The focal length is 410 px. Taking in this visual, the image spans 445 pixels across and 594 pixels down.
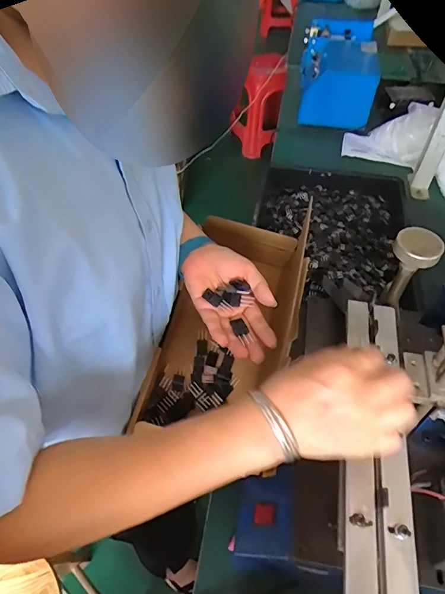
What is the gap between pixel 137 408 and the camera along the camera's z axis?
523 mm

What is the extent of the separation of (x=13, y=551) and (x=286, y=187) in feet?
3.459

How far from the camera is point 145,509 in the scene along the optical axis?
0.307 m

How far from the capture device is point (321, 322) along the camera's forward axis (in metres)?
0.667

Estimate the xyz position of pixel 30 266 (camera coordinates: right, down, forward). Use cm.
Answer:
(-13.1, -2.1, 28.0)

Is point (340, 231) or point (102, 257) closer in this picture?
point (102, 257)

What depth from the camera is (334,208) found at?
3.679ft

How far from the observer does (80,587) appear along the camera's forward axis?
1.092 meters

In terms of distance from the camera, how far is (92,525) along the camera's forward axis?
0.292 metres

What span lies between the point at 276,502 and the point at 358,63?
5.226 feet

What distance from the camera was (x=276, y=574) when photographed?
54.0 cm

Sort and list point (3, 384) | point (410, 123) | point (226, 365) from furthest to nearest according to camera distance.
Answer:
point (410, 123) > point (226, 365) > point (3, 384)

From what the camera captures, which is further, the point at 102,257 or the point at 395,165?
the point at 395,165

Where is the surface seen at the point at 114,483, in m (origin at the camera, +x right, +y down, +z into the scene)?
(-0.077, 0.134, 0.295)

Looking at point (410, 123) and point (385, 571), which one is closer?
point (385, 571)

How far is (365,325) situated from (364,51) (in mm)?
1415

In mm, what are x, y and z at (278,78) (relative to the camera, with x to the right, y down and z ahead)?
(339, -1324, 2492)

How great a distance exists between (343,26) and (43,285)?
1.844 metres

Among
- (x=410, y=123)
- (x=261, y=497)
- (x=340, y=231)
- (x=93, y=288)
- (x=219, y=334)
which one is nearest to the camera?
(x=93, y=288)

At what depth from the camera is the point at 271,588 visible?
567 millimetres

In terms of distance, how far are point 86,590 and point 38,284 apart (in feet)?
3.696

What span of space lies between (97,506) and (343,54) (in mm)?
1705

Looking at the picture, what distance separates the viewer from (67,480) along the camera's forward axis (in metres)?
0.279
